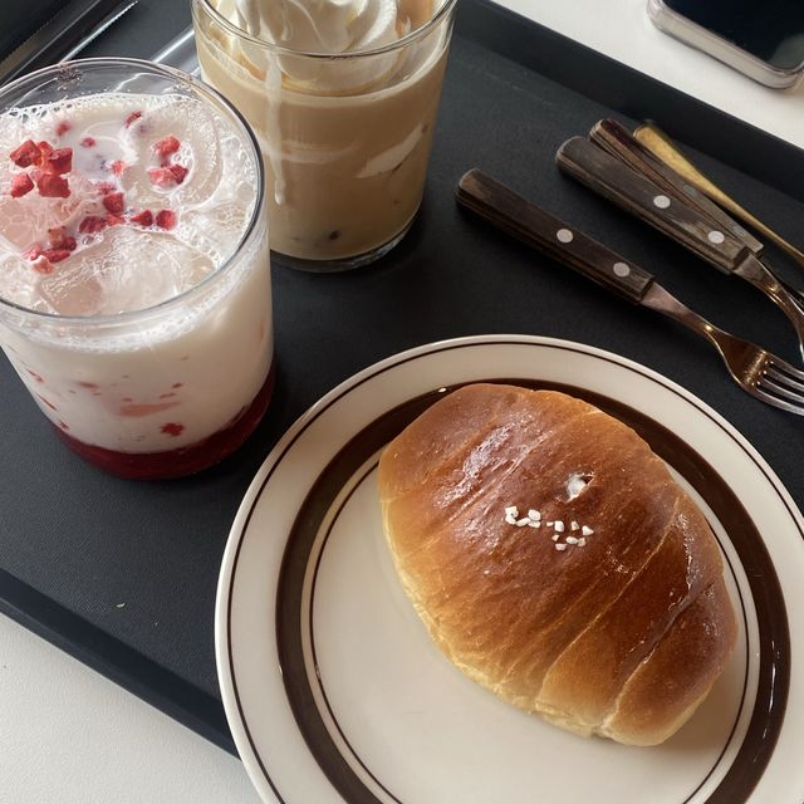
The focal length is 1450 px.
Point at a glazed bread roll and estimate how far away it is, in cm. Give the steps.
Position in the image: (558, 560)
Endpoints: (420, 417), (696, 706)
Apparent size = √((696 − 420)² + (706 − 417)²) = 400 px
Physical size ≈ 11.5 cm
Depth = focal length × physical size ÷ apparent size = 1450 × 11.5 ÷ 400 = 41.7 cm
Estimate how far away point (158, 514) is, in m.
0.457
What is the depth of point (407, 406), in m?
0.463
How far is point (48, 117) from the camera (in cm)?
41.7
